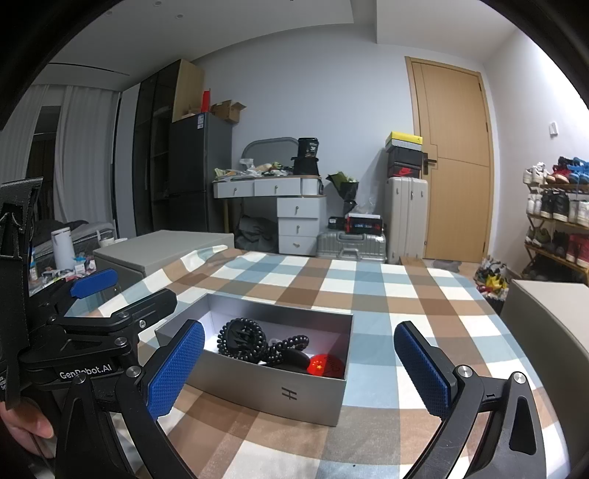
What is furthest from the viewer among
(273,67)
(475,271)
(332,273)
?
(273,67)

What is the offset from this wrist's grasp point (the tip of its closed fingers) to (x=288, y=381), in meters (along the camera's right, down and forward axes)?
(-0.010, 0.055, 0.019)

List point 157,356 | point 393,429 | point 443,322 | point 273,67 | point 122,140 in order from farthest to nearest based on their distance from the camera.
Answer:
point 122,140
point 273,67
point 443,322
point 393,429
point 157,356

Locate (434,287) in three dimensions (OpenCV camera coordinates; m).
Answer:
(0.286, 0.067, 0.420)

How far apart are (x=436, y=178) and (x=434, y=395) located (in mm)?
2251

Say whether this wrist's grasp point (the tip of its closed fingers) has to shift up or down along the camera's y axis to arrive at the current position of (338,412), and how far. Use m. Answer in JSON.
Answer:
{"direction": "down", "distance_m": 0.087}

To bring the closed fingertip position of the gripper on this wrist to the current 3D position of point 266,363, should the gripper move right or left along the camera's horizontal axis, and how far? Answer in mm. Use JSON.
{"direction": "left", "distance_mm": 34}

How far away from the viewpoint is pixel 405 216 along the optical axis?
1.497 meters

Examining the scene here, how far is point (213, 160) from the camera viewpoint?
6.290ft

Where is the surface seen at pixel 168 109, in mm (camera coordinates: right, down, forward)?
(-1467, -1618, 1808)

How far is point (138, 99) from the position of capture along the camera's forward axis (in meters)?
1.832

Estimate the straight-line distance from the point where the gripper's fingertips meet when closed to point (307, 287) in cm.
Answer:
31.7

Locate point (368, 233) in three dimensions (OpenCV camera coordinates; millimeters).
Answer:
(445, -149, 1440)

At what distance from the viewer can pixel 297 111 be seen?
1920 millimetres

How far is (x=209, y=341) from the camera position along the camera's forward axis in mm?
266

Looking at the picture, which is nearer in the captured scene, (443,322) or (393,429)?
(393,429)

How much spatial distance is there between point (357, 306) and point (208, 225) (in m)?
1.902

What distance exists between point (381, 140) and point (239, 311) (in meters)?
2.098

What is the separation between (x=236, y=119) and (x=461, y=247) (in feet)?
8.832

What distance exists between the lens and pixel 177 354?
0.078m

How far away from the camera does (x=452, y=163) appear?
1.681 m

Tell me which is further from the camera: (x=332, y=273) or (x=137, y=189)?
(x=137, y=189)

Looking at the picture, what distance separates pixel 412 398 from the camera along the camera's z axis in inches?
6.78

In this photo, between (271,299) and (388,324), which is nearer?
(388,324)

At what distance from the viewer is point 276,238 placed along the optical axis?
2046 mm

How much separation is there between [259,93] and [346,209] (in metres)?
1.571

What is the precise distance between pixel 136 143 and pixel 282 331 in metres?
3.051
